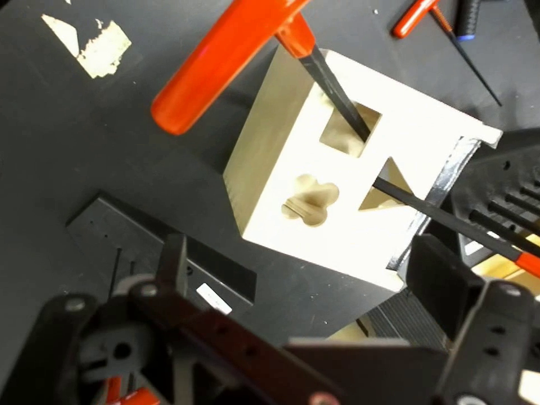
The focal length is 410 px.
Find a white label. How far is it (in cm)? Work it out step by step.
Pixel: (204, 290)
Endpoints: (200, 286), (228, 313)
Size in pixels = √((228 − 200)² + (313 − 286)²) = 39 px
True size ≈ 4.3 cm
Depth = focal length × true size / size in pixels = 410 × 4.3 / 39 = 45.2 cm
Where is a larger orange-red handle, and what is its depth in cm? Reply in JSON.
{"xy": [256, 18], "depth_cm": 14.8}
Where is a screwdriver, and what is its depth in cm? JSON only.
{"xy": [404, 24], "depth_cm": 37.6}
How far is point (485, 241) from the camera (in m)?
0.276
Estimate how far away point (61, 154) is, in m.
0.404
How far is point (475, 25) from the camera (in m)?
0.380
